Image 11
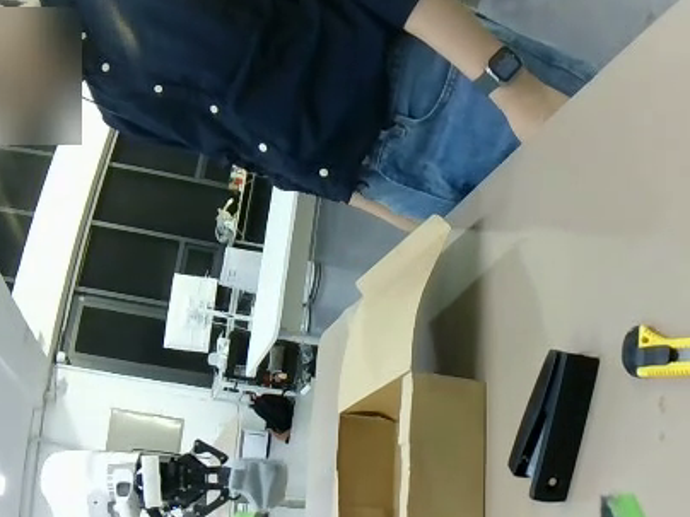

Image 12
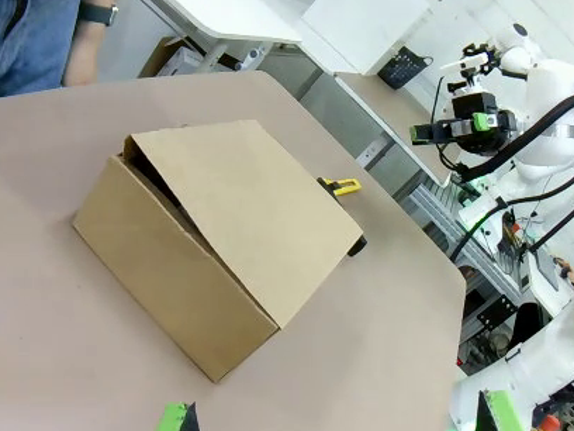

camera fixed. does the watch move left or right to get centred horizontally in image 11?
left
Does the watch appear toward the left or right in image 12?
left
